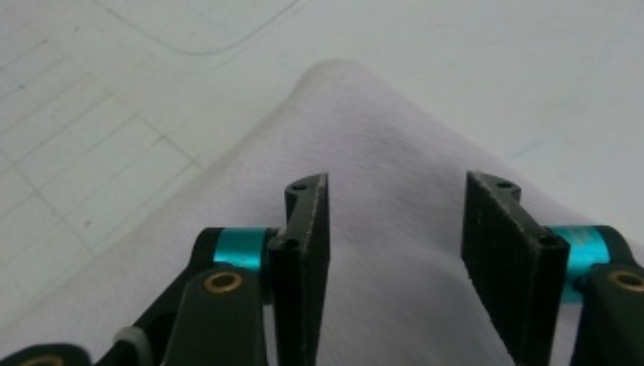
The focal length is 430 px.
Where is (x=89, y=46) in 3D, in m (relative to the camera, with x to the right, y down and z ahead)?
(-0.111, -0.066, 0.216)

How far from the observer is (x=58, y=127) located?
0.190 meters

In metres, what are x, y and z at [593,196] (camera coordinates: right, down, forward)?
(0.094, 0.005, 0.142)

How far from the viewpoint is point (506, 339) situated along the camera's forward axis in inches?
3.11

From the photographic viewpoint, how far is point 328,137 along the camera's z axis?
16.9 centimetres

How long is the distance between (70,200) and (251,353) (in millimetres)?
144

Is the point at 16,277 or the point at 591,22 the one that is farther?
the point at 591,22

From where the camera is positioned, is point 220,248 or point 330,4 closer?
point 220,248

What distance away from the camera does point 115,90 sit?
0.198m

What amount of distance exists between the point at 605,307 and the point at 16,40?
0.268 m

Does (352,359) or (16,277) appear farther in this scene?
(16,277)

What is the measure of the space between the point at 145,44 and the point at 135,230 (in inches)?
3.92

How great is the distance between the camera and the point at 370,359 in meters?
0.125

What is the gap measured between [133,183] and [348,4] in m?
0.127

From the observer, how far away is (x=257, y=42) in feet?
0.666

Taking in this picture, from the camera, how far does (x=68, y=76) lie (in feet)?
0.677

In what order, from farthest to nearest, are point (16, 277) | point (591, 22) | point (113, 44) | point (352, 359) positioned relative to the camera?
1. point (113, 44)
2. point (591, 22)
3. point (16, 277)
4. point (352, 359)

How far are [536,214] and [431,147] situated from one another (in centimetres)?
4.4

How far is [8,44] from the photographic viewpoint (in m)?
0.223

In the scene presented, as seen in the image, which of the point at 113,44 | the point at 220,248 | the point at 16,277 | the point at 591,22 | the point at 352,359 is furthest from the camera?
the point at 113,44

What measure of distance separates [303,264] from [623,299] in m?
0.049

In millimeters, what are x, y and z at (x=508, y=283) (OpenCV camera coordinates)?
(35, 19, 78)

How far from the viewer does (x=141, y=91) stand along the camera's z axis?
0.640 feet
